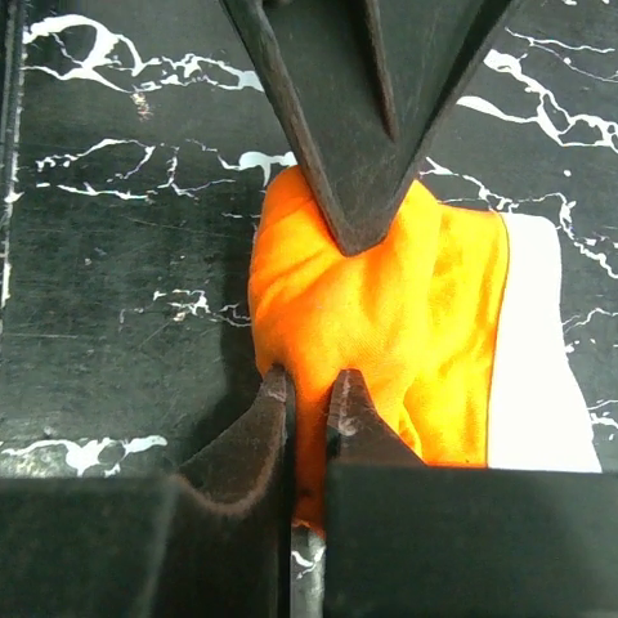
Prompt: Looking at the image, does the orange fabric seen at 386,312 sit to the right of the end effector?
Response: yes

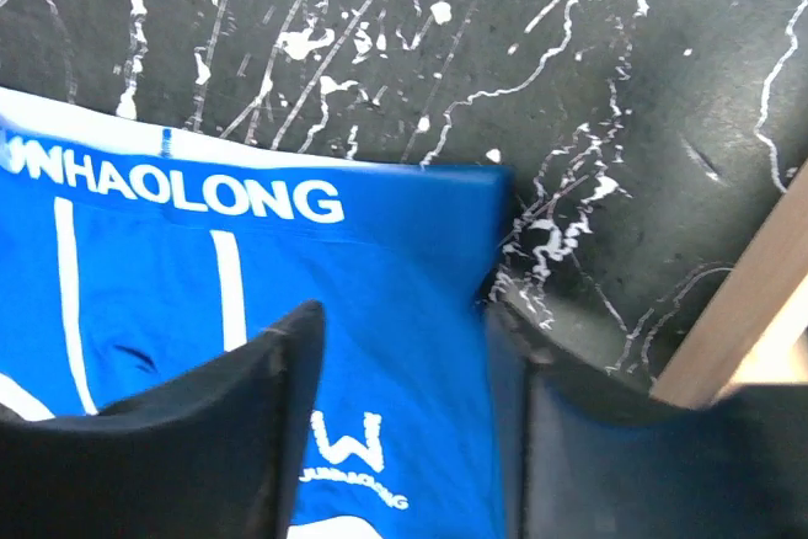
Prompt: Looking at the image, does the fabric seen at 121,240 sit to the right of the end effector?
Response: no

